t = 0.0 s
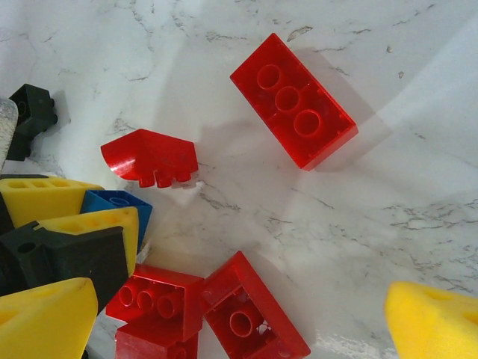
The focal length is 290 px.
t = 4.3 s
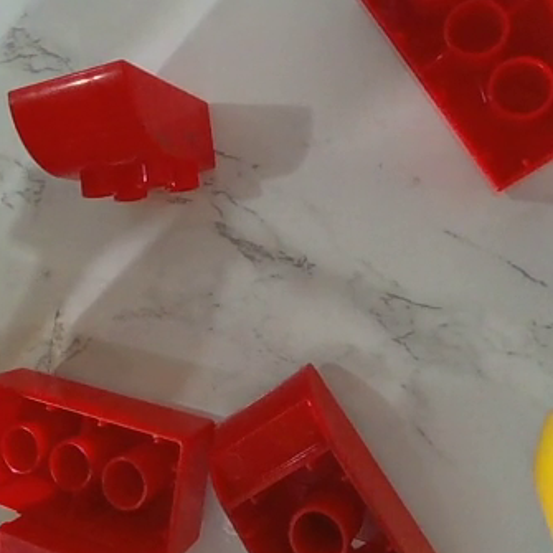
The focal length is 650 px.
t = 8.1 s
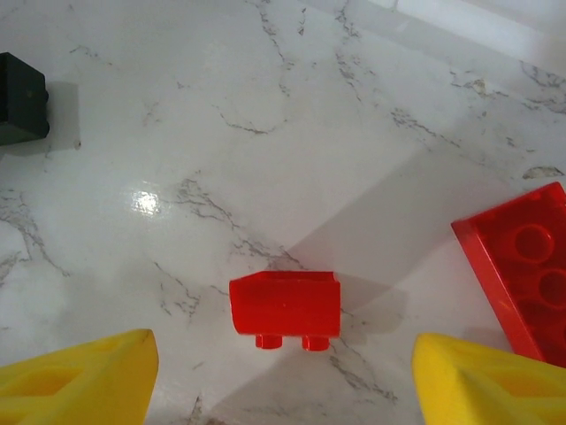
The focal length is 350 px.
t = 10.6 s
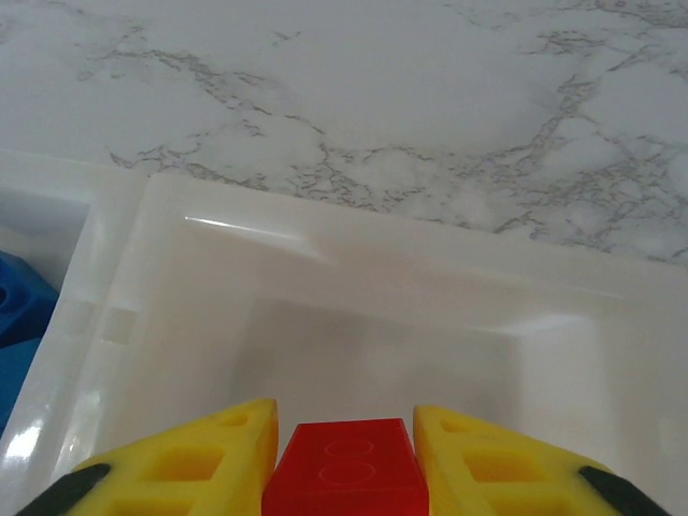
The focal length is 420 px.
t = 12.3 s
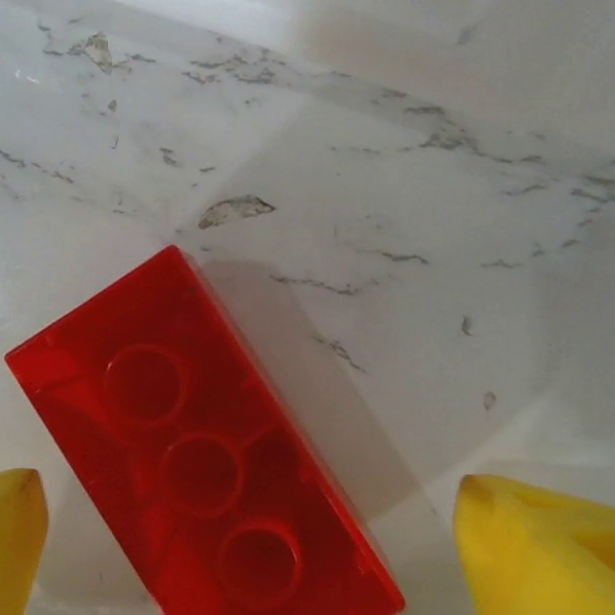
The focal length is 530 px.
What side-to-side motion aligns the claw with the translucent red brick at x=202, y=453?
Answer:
Left: 0.7 cm
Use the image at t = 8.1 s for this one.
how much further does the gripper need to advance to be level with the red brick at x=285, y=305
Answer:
0.9 cm
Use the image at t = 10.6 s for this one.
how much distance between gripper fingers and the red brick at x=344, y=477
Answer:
1.5 cm
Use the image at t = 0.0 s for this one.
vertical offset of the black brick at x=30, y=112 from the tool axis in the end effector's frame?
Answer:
Up: 2.4 cm
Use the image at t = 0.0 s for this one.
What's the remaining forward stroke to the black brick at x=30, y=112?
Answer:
16.7 cm
